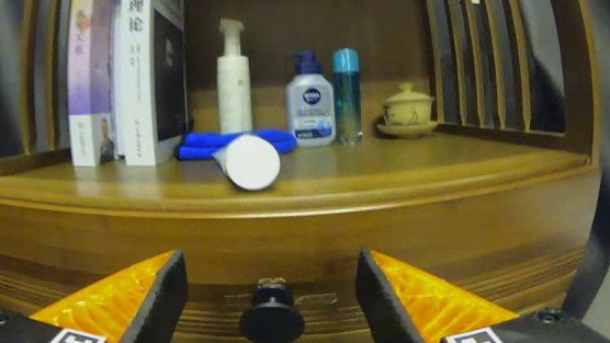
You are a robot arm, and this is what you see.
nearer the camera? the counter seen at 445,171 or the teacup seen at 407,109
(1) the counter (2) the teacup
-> 1
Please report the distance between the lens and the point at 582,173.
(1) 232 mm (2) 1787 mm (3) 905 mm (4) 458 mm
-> 1
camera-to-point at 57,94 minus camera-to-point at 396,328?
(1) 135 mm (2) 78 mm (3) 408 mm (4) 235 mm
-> 4
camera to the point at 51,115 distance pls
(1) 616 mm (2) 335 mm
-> 2
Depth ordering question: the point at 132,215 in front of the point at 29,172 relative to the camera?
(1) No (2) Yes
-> 2
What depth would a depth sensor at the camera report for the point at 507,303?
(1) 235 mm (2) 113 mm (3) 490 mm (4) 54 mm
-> 1
